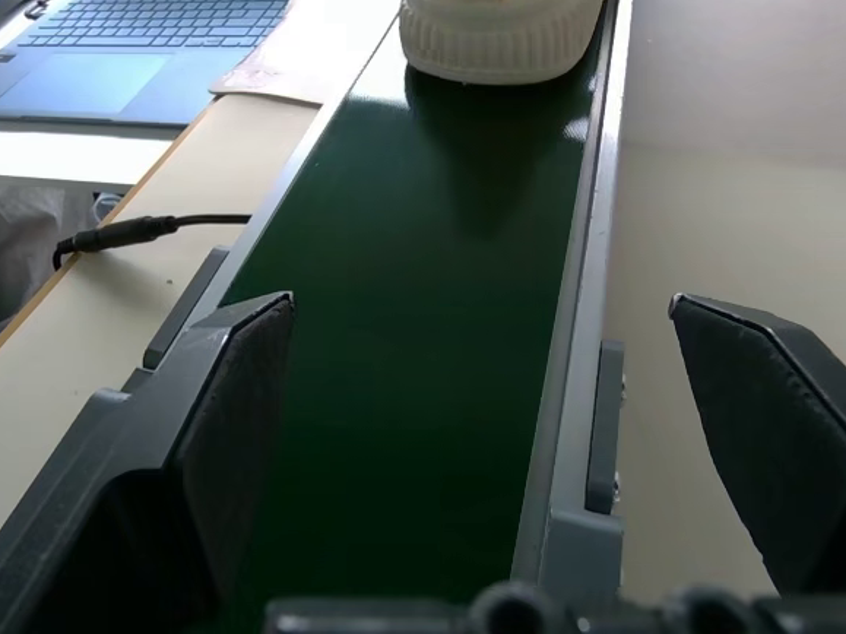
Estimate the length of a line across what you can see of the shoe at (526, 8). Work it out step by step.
True size ≈ 6.6 cm
Endpoints: (401, 8), (599, 8)
Apparent size = 599 − 401 = 198 px
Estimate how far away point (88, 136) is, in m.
0.372
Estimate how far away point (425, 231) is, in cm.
15.3
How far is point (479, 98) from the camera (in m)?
0.186
